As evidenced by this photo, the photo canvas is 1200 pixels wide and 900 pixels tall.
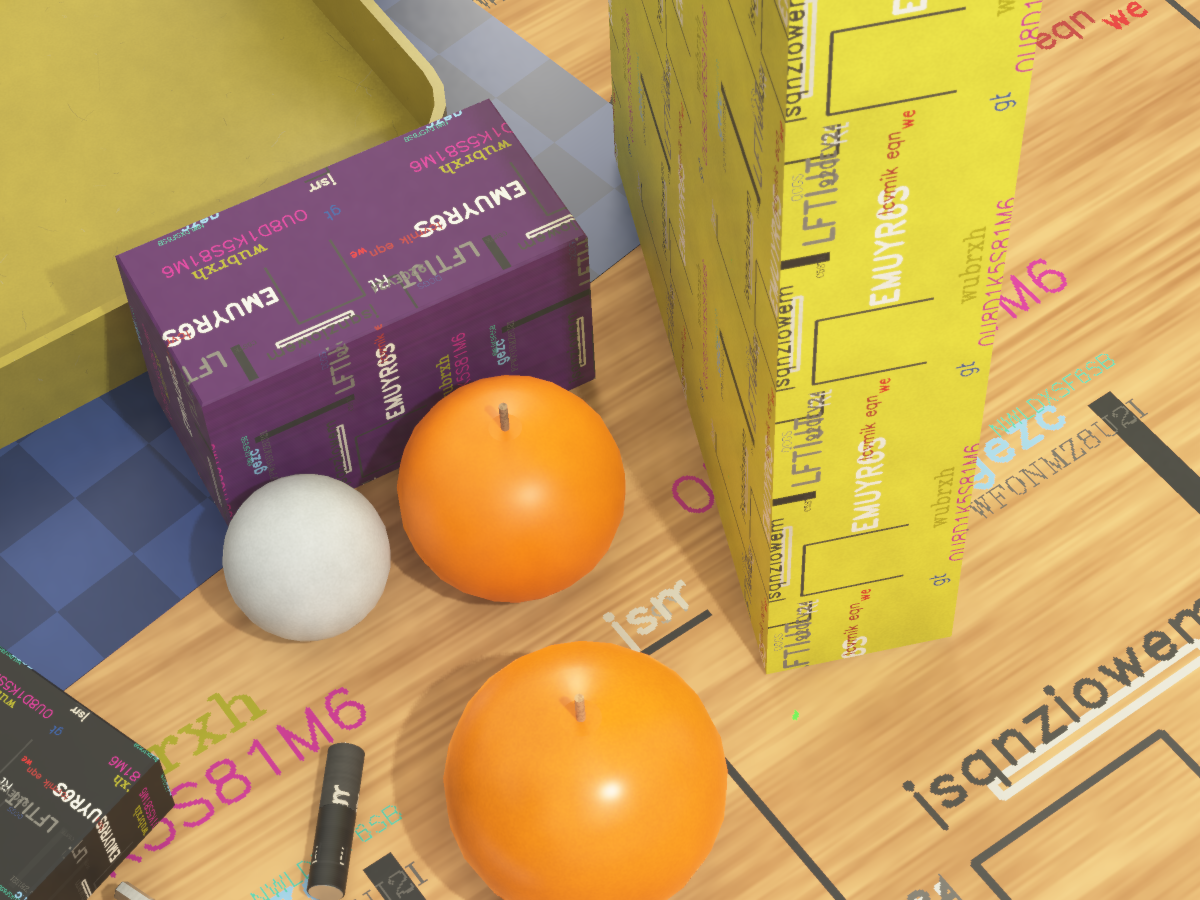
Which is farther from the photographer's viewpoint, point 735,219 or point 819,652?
point 819,652

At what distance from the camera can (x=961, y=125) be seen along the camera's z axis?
59.4cm

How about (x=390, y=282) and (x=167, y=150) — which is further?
(x=167, y=150)

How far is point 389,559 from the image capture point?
0.772 meters

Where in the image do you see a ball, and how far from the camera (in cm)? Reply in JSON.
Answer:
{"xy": [306, 557], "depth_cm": 74.9}

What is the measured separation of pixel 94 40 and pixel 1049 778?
1.360 ft

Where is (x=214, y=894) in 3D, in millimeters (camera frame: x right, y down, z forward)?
(-106, 122, 739)

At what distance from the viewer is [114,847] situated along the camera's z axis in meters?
0.736

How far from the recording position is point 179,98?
90.5 cm

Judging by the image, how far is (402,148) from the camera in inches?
31.50

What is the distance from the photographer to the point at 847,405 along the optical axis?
0.672 m

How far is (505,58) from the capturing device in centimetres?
91.5

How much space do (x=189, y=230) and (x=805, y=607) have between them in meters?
0.210

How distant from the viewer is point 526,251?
30.54 inches

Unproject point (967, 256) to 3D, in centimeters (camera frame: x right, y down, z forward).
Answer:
(8.6, -4.5, 63.3)

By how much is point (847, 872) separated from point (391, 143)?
0.252 metres
